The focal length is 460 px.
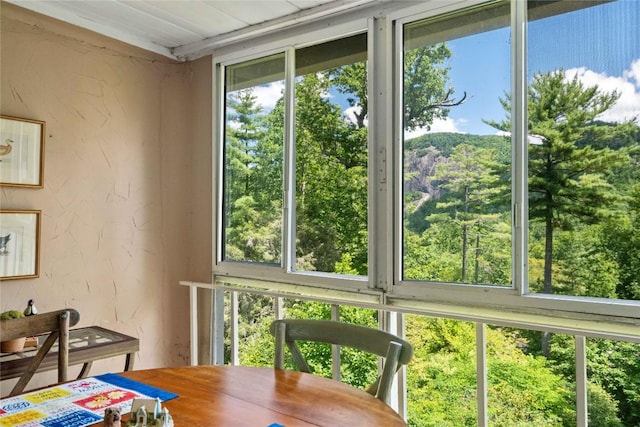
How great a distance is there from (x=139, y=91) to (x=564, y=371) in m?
2.69

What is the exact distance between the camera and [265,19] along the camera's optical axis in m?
2.54

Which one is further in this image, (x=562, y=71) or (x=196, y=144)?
(x=196, y=144)

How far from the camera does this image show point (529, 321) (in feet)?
6.16

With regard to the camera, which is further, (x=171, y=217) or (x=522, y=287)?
(x=171, y=217)

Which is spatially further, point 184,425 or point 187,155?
point 187,155

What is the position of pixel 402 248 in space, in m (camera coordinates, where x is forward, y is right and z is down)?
(2.21, 0.40, 0.17)

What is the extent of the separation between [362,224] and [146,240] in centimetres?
139

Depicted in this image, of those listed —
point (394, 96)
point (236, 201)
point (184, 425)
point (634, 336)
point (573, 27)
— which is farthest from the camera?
point (236, 201)

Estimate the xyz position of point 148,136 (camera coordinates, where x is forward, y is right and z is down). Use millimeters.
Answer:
(2854, -1075, -482)

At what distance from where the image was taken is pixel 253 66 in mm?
2812

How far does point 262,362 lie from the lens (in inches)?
106

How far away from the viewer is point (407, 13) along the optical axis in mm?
2178

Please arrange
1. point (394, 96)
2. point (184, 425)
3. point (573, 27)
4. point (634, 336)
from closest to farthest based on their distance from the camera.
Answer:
point (184, 425) → point (634, 336) → point (573, 27) → point (394, 96)

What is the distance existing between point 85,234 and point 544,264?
2312 millimetres

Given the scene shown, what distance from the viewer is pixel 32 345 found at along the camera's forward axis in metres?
1.97

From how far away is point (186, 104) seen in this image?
3047mm

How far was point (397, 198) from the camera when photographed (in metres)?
2.22

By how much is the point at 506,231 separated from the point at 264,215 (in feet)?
4.52

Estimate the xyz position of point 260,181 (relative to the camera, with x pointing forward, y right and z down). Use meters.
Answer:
(2.75, -0.36, -0.19)

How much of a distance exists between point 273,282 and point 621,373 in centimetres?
170

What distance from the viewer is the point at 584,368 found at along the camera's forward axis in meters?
1.55

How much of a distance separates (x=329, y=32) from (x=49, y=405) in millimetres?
2077
